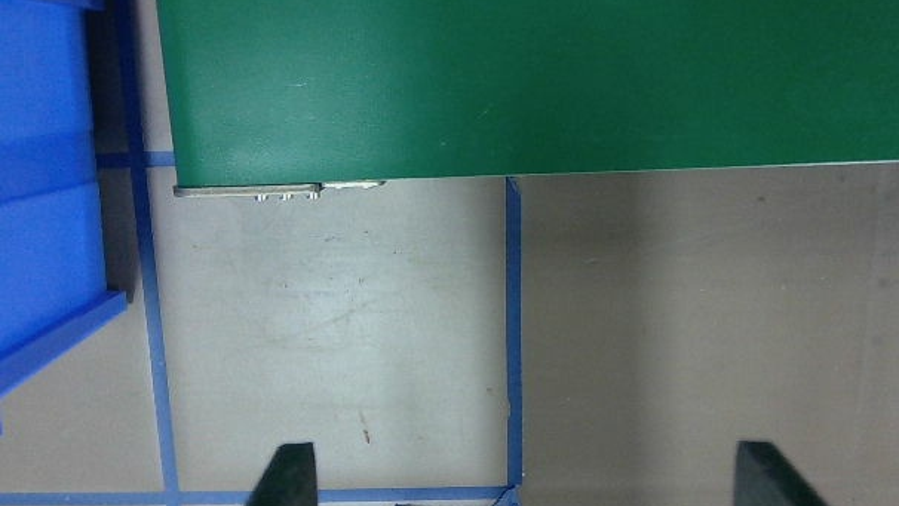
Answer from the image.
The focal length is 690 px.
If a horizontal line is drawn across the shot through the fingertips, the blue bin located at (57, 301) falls above it.
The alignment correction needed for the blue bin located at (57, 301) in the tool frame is 0.25 m left and 0.02 m down.
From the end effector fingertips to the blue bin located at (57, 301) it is 0.34 m.
